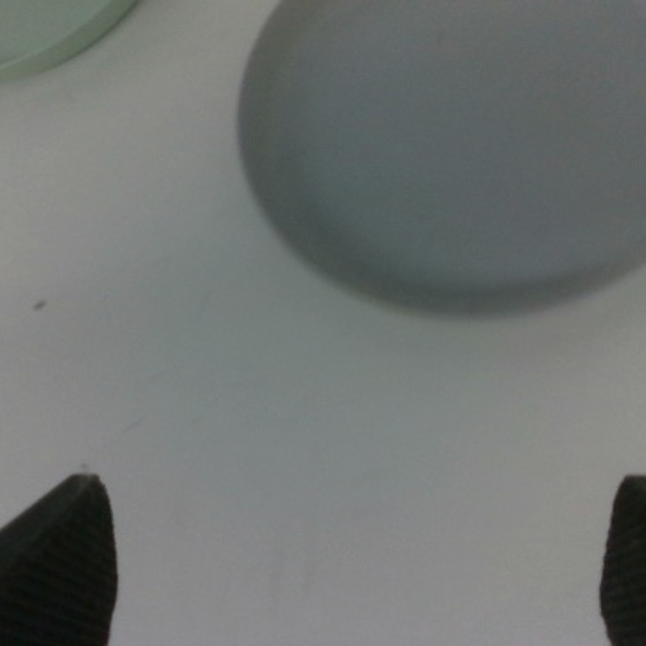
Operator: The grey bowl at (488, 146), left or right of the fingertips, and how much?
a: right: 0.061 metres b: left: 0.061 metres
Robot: a
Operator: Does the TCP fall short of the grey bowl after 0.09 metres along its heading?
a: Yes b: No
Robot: a
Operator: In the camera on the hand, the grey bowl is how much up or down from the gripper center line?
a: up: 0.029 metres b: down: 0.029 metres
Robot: a
